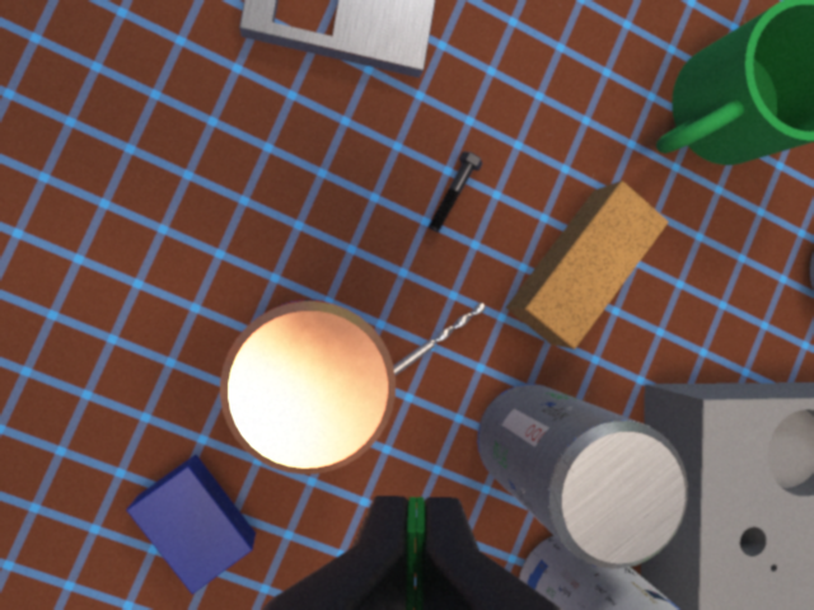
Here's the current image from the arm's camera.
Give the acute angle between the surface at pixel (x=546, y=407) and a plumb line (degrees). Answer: about 0°
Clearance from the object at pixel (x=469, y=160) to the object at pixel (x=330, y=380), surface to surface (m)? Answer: about 0.071m
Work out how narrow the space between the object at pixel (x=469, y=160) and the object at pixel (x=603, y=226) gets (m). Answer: about 0.062m
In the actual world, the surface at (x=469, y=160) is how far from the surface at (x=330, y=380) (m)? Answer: about 0.175m
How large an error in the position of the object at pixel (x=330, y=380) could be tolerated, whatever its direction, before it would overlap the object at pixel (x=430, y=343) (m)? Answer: about 0.011m
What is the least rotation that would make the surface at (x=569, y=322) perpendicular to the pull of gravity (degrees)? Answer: about 0°
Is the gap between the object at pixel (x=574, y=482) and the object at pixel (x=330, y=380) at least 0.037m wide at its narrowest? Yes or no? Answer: yes
